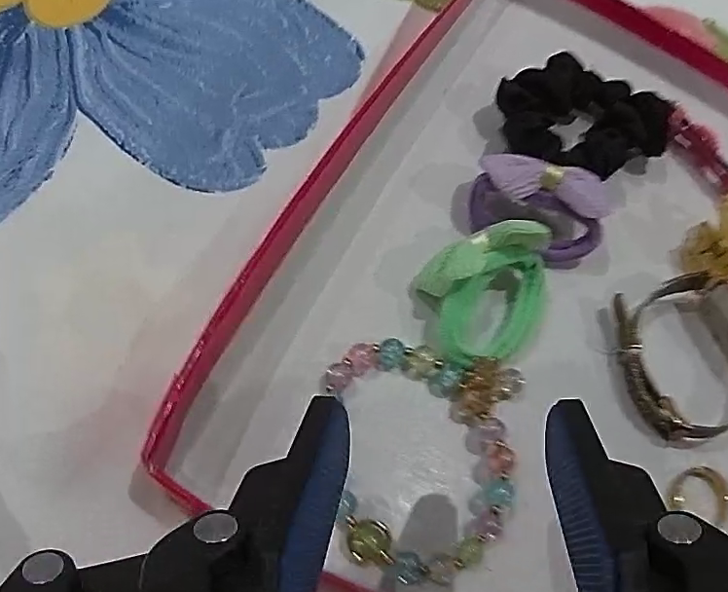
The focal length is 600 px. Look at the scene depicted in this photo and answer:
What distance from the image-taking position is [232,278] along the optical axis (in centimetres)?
17.1

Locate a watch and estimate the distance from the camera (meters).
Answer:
(688, 361), 0.193 meters

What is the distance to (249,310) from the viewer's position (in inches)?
6.42

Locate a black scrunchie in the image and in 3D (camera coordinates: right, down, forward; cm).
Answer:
(574, 108), at (8.4, -7.6, 22.4)

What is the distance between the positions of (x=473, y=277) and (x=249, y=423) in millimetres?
79

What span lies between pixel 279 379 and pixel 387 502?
0.044 meters

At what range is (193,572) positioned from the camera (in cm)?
7.3

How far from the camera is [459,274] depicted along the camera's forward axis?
7.01 inches

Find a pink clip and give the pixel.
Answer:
(709, 153)

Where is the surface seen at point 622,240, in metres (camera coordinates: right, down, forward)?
(0.099, -0.021, 0.215)

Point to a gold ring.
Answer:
(697,490)

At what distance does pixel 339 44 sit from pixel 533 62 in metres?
0.092

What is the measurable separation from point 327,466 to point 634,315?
0.135 m

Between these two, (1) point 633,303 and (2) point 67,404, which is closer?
(2) point 67,404

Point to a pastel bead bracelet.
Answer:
(464, 468)

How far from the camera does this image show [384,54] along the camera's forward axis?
0.745ft

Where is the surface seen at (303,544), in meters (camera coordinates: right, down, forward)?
(-0.010, 0.038, 0.086)

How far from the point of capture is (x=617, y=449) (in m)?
0.173

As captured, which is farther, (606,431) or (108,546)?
(606,431)

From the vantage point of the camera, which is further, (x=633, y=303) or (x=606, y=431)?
(x=633, y=303)

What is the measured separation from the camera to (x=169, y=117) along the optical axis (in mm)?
185

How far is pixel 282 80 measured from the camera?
20.4 cm

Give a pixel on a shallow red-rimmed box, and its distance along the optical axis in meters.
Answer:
[268,245], 0.157 meters
